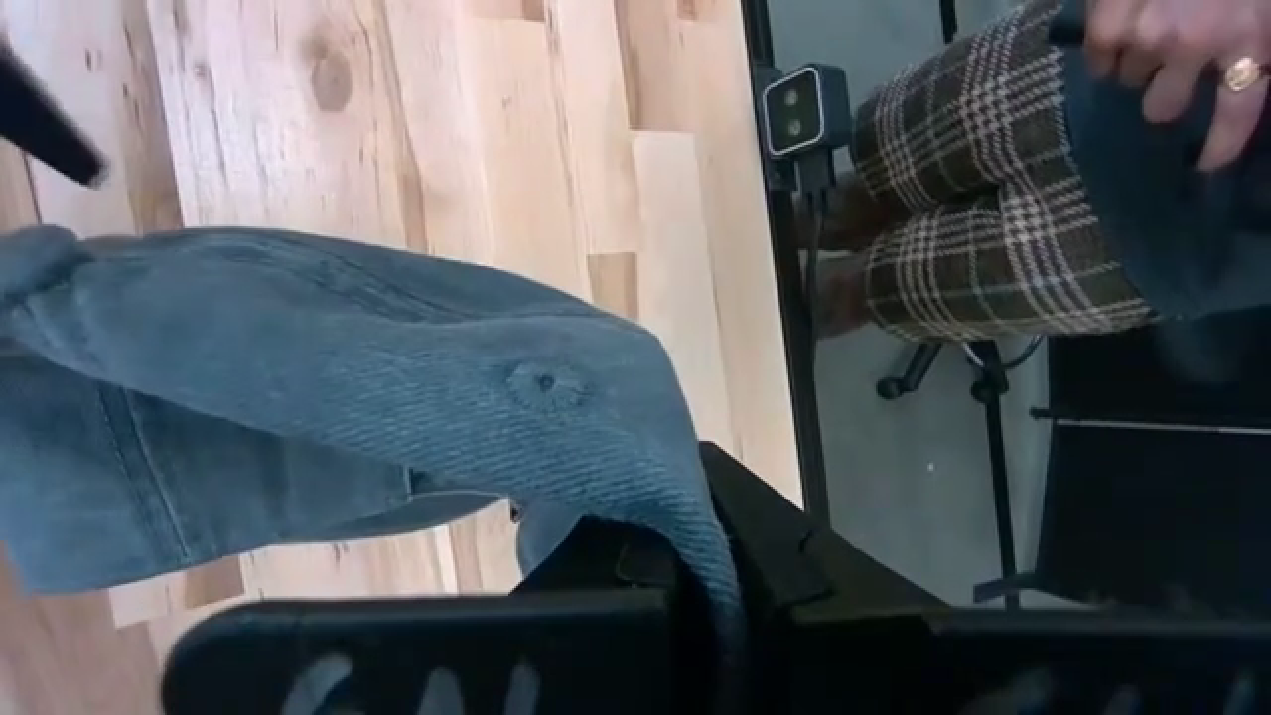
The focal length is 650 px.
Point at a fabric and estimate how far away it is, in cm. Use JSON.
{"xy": [1184, 219], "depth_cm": 59.9}
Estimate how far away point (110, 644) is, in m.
0.250
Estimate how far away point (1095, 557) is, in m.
1.815
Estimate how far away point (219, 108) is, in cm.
27.3
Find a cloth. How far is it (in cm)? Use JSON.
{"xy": [995, 267], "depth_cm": 71.4}
